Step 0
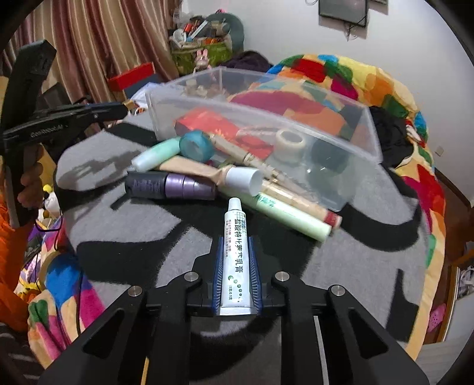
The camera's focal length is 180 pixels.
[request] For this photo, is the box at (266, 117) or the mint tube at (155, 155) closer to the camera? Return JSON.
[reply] {"result": "box"}
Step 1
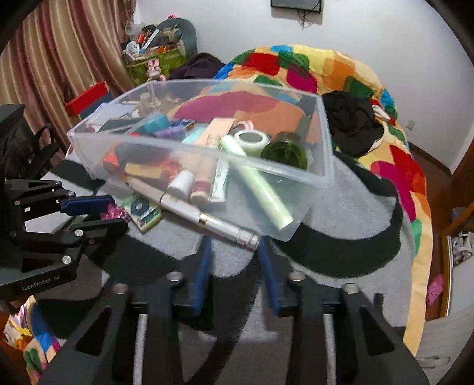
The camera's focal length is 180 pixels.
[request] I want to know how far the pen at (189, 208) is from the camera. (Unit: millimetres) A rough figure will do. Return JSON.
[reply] {"result_mm": 136}
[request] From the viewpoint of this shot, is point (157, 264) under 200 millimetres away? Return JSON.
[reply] {"result": true}
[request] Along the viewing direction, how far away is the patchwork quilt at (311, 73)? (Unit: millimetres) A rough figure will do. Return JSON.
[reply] {"result_mm": 589}
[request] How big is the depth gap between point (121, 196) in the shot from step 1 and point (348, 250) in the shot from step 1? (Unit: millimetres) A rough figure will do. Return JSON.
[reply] {"result_mm": 43}
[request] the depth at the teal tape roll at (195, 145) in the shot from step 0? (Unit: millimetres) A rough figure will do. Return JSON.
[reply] {"result_mm": 184}
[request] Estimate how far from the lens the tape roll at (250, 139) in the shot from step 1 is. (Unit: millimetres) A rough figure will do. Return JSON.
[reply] {"result_mm": 192}
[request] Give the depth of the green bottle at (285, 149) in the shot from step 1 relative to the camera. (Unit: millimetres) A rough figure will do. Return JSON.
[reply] {"result_mm": 139}
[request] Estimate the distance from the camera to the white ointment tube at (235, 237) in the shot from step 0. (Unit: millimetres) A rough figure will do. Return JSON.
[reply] {"result_mm": 113}
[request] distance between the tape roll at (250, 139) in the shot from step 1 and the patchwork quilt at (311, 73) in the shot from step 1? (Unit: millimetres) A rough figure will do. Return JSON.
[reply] {"result_mm": 675}
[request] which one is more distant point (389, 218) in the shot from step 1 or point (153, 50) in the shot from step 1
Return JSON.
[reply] {"result": "point (153, 50) in the shot from step 1"}
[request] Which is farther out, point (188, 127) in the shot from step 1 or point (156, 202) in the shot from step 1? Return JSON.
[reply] {"result": "point (188, 127) in the shot from step 1"}
